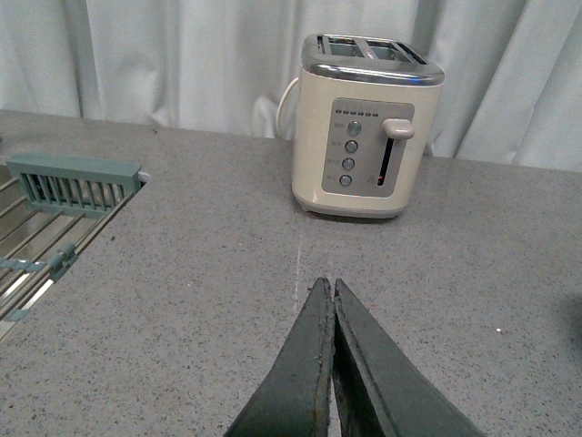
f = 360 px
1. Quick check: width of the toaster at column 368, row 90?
145 mm
